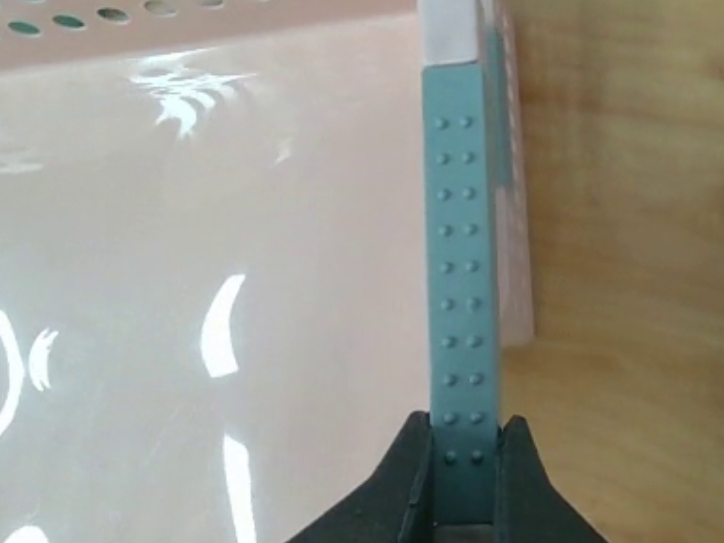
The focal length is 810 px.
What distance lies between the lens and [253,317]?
0.241m

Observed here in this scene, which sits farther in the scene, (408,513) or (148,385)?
(148,385)

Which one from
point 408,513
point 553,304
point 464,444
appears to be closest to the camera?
point 408,513

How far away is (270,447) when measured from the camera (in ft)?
0.766

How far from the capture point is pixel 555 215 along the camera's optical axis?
1.398ft

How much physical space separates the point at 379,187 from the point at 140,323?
0.083 meters

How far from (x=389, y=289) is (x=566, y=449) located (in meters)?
0.207

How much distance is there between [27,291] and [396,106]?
0.421 feet

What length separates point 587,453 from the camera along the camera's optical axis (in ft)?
1.271

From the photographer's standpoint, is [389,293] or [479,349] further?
[389,293]

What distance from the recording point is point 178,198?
256 mm

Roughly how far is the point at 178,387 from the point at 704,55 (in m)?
0.316

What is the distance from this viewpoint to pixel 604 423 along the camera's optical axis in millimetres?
387

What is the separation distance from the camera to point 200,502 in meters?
0.239

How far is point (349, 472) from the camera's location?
22.4cm

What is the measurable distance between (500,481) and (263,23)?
0.180 meters

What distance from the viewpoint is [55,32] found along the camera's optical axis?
26.0 cm

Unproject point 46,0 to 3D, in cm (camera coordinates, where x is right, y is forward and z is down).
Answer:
(-8.4, 24.5, -7.4)

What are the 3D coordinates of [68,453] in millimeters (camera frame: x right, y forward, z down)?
(-86, 257, 55)

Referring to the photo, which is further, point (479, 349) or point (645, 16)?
point (645, 16)

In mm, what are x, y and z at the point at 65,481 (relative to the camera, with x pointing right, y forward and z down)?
(-87, 256, 63)

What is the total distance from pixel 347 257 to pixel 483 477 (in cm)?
12.2

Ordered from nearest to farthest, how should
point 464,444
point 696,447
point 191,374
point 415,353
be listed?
point 464,444 → point 415,353 → point 191,374 → point 696,447
